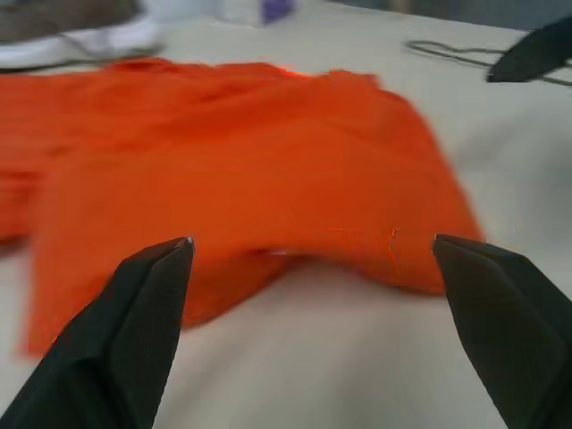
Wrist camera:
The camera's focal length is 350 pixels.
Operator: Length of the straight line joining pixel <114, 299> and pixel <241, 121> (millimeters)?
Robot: distance from pixel <114, 299> to pixel <241, 121> is roughly 219 millimeters
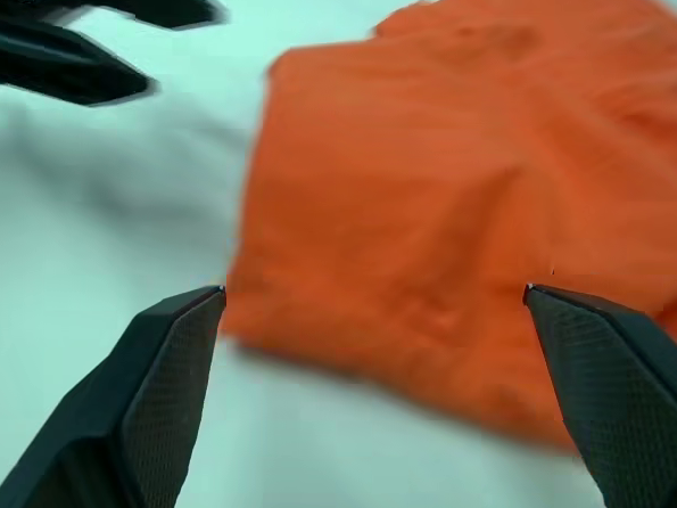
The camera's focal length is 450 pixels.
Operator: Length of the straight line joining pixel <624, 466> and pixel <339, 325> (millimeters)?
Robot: distance from pixel <624, 466> to pixel <339, 325> is roughly 96 millimeters
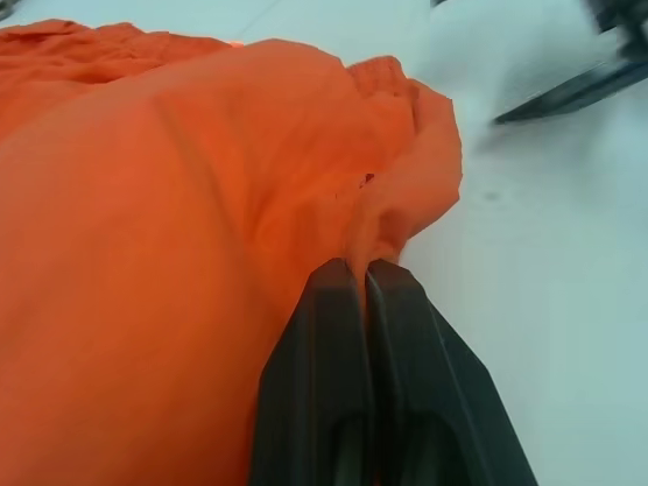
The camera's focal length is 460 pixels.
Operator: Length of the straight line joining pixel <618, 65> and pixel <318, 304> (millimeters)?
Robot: distance from pixel <618, 65> to pixel <318, 304> is roughly 228 millimeters
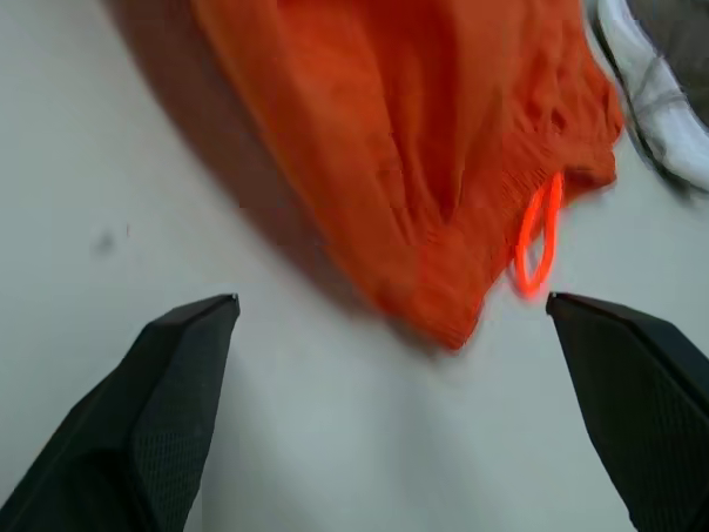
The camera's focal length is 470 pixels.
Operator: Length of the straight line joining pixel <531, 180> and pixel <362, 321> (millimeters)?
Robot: distance from pixel <531, 180> to pixel <362, 321> is roughly 119 millimeters
